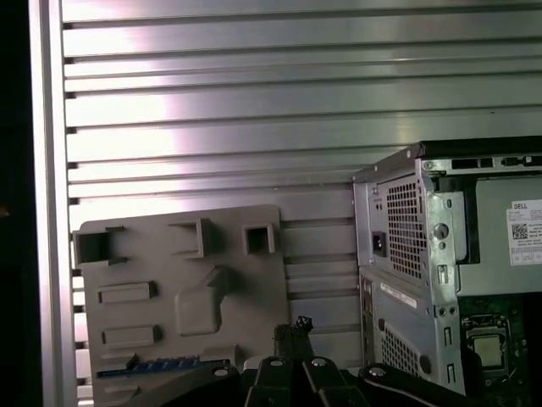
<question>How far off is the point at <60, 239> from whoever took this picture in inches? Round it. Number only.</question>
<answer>15</answer>
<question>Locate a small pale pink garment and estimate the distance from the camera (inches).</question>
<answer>Small pale pink garment not found</answer>
